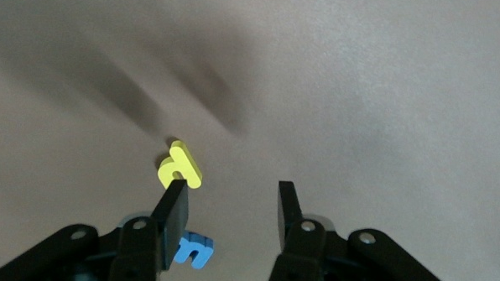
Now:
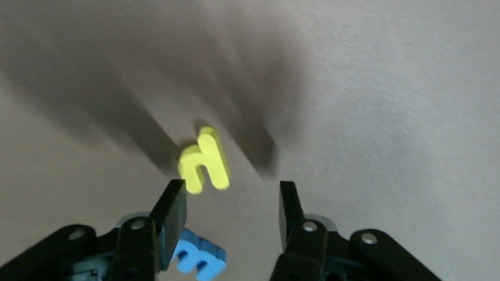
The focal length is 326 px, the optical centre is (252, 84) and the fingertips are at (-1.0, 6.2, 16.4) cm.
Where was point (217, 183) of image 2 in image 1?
[191, 184]
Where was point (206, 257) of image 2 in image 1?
[196, 246]
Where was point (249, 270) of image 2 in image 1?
[235, 253]
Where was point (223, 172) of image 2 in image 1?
[195, 175]
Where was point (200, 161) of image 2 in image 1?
[175, 168]
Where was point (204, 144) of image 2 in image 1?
[175, 155]
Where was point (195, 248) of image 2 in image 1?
[185, 241]
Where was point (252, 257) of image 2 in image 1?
[235, 242]
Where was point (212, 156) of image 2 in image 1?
[184, 163]
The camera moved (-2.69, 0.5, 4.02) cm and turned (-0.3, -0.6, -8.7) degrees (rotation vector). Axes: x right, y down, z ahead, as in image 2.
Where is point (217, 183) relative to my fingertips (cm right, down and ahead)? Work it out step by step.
Match in image 1: (191, 184)
Lens distortion: small
With the camera's turn undone = (191, 184) rotated by (0.3, 0.6, 8.7) degrees = (180, 172)
Parallax in x = 180 - 217 = -37 px
Pixels from centre = 180 - 252 = -72 px
Depth = (focal length · move right - pixels from centre · move ahead) / parallax = (326 · (-2.69) - (-72) · 4.02) / (-37) = (-876.94 - (-289.44)) / (-37) = -587.5 / (-37) = 15.9 cm
Right of the camera = (x - centre x) · depth / focal length = (217 - 252) · 15.9 / 326 = -1.7 cm
Down from the camera = (y - centre y) · depth / focal length = (183 - 84) · 15.9 / 326 = 4.8 cm
From the fingertips = (right, down, depth) - fingertips = (-1.7, 4.8, 15.9) - (-1.0, 6.2, 16.4) = (-0.7, -1.4, -0.5) cm
Between the fingers? maybe
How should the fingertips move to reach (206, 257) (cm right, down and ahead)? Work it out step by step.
Match in image 1: (196, 246)
Lens distortion: small
With the camera's turn undone = (196, 246) rotated by (0.3, 0.6, 8.7) degrees = (176, 234)
Parallax in x = 176 - 206 = -30 px
Pixels from centre = 176 - 252 = -76 px
Depth = (focal length · move right - pixels from centre · move ahead) / parallax = (326 · (-2.69) - (-76) · 4.02) / (-30) = (-876.94 - (-305.52)) / (-30) = -571.42 / (-30) = 19.0 cm
Right of the camera = (x - centre x) · depth / focal length = (206 - 252) · 19.0 / 326 = -2.7 cm
Down from the camera = (y - centre y) · depth / focal length = (257 - 84) · 19.0 / 326 = 10.1 cm
From the fingertips = (right, down, depth) - fingertips = (-2.7, 10.1, 19.0) - (-1.0, 6.2, 16.4) = (-1.7, 3.9, 2.6) cm
Between the fingers? no
